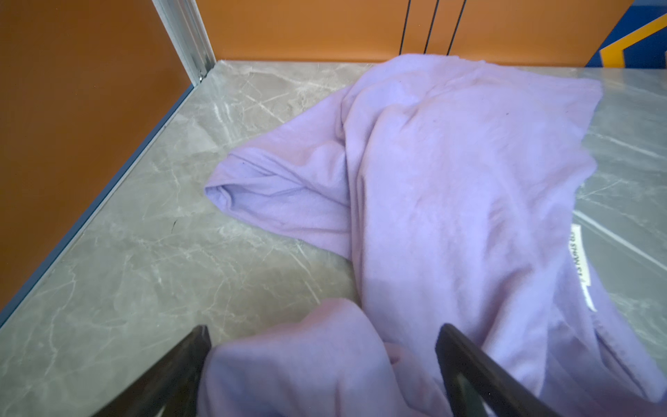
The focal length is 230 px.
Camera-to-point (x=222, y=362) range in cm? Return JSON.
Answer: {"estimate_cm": 8.3}
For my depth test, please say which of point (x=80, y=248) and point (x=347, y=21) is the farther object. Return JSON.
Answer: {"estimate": "point (x=347, y=21)"}
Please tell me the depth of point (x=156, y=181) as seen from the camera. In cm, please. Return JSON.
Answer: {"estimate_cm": 23.2}
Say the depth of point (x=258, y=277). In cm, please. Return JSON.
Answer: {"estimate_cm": 17.2}
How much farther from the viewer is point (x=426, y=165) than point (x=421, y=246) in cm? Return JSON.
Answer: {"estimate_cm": 3.2}
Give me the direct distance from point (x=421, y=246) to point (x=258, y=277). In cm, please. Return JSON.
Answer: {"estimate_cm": 11.6}
